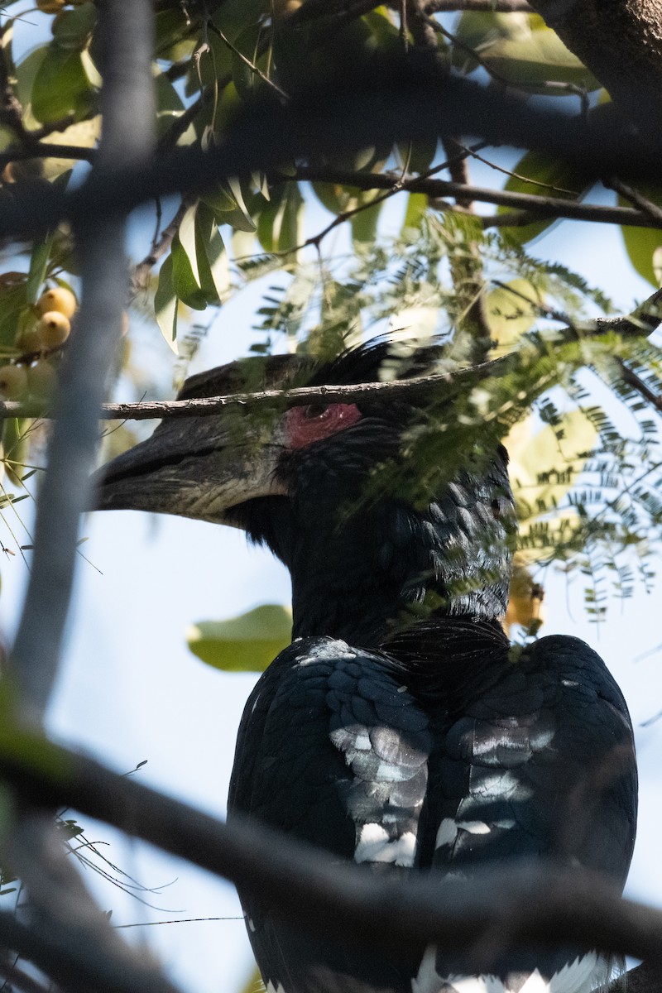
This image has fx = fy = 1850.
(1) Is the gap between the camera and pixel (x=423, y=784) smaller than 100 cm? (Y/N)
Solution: Y
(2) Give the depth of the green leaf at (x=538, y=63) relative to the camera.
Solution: approximately 98.7 cm
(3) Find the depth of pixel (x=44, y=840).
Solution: approximately 44.9 cm
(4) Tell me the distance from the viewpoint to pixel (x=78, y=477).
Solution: approximately 45.9 cm
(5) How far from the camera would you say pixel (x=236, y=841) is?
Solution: approximately 44.7 cm
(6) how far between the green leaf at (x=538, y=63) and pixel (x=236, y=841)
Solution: approximately 63.9 cm
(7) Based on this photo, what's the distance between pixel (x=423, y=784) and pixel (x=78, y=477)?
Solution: approximately 32.9 cm
